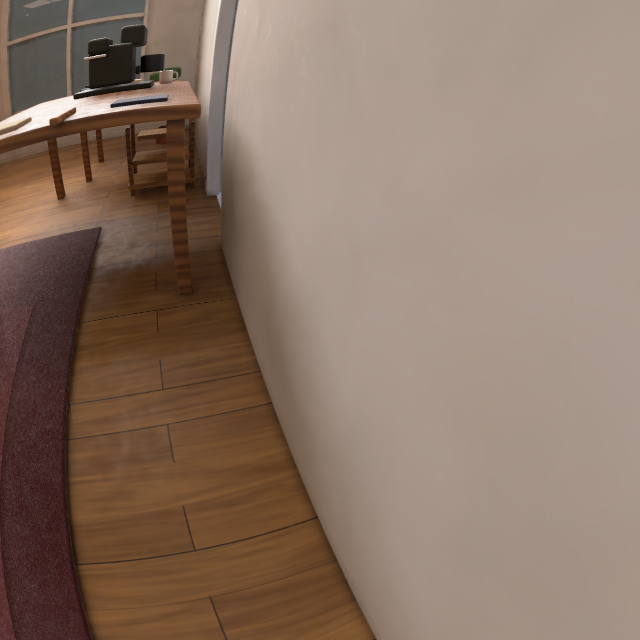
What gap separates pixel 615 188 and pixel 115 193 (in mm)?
2585

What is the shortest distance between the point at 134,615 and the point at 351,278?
919mm

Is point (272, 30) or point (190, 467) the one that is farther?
point (190, 467)

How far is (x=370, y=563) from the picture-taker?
49.4 cm

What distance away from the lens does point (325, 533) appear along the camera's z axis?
0.73 meters

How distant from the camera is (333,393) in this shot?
0.53 metres

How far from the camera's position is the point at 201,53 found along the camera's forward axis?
2193 millimetres

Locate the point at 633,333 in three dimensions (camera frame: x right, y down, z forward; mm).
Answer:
(176, 8, 121)

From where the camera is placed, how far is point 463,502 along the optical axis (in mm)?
268

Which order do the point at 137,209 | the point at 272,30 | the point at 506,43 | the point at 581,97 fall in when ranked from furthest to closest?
the point at 137,209
the point at 272,30
the point at 506,43
the point at 581,97

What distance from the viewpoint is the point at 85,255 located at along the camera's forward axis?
1330 mm

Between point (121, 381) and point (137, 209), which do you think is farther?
point (137, 209)

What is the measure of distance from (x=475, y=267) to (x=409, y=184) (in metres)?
0.11

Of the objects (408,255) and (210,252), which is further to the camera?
(210,252)

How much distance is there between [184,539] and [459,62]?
3.314 ft

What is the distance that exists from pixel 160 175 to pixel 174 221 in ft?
4.43

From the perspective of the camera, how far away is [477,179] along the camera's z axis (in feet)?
0.69

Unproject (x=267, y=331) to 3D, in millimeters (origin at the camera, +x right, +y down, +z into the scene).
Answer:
(-147, 32, 899)

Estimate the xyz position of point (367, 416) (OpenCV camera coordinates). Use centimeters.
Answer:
(6.6, 13.4, 43.4)

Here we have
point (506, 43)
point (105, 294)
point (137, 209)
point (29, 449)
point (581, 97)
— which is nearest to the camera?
point (581, 97)

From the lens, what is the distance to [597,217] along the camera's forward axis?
0.13m

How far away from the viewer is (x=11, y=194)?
1813 mm

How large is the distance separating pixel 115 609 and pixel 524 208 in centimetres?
105.4
